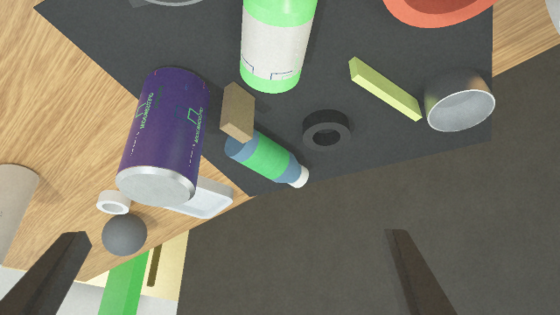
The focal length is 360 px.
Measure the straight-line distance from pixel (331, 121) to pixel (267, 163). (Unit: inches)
3
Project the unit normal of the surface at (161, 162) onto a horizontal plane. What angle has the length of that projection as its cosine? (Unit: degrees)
0
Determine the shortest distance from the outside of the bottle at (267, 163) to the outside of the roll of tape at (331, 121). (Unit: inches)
1
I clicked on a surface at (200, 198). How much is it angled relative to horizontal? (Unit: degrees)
0
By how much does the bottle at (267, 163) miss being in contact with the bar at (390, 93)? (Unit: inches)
5
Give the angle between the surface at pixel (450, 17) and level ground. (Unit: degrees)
1
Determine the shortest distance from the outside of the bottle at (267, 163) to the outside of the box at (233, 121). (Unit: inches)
1
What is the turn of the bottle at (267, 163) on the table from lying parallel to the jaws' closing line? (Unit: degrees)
48
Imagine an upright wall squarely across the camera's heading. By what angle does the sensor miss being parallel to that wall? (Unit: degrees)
35
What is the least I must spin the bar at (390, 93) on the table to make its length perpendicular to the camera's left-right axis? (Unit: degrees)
53
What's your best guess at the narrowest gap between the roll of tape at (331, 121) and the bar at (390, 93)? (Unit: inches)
2
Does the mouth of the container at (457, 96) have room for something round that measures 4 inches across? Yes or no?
no
